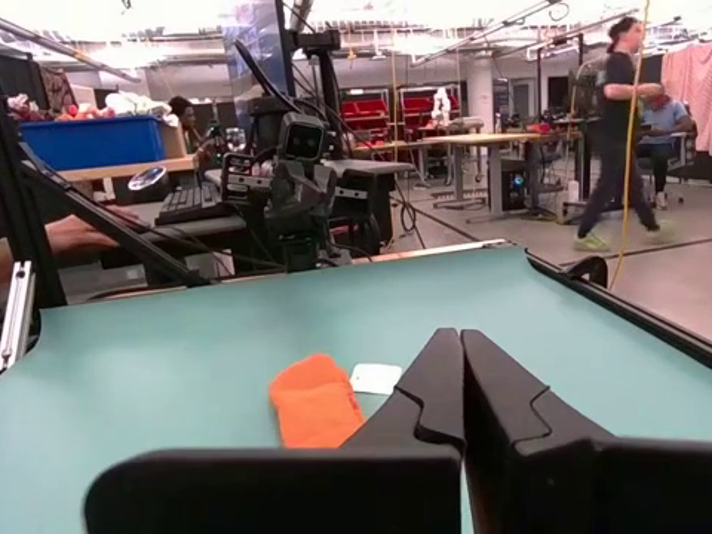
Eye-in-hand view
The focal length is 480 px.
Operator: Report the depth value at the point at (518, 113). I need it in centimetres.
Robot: 509.1
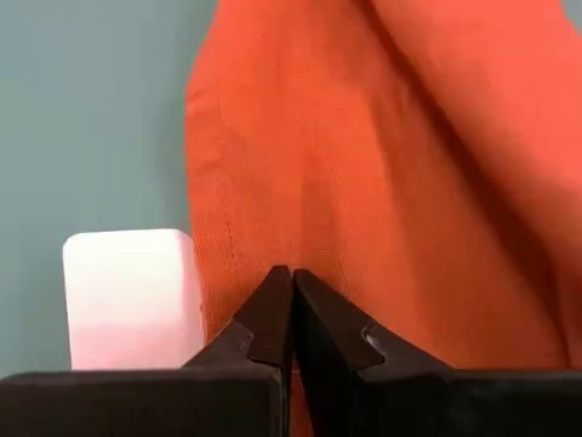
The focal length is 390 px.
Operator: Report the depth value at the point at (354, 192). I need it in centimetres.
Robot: 11.9
